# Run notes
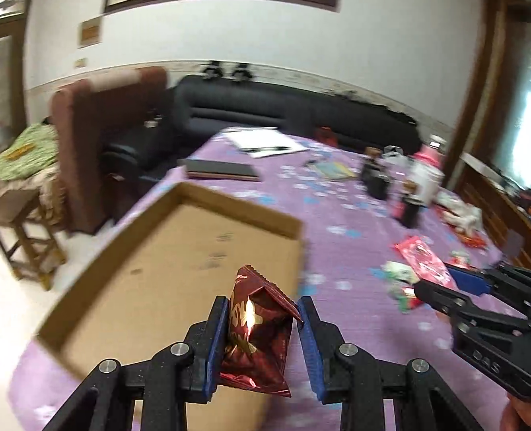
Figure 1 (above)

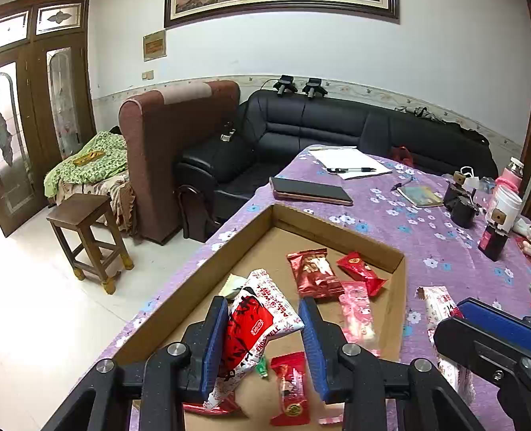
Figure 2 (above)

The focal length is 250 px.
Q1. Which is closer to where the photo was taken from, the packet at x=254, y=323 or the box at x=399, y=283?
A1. the packet

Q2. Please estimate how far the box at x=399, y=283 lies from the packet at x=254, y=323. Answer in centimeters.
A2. about 23.7 centimeters

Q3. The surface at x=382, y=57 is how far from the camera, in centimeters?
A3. about 129.3 centimeters

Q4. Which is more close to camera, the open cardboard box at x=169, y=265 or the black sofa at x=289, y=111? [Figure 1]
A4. the open cardboard box

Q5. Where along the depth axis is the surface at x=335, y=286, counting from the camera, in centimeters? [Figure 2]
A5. about 25.5 centimeters

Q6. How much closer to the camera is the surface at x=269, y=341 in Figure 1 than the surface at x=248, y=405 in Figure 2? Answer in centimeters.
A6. 6.1 centimeters

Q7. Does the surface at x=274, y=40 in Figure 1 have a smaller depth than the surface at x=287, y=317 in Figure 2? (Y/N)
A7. N

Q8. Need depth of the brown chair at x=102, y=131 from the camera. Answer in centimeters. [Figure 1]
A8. about 108.4 centimeters

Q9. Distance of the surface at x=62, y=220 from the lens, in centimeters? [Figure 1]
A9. about 111.8 centimeters

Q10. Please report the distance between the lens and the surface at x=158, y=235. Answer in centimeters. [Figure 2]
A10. about 141.1 centimeters

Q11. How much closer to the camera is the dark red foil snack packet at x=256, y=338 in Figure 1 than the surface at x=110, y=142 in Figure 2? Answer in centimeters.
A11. 187.5 centimeters

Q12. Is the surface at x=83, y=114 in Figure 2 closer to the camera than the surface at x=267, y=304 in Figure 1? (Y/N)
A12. N

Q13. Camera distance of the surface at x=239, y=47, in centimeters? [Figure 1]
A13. about 146.6 centimeters

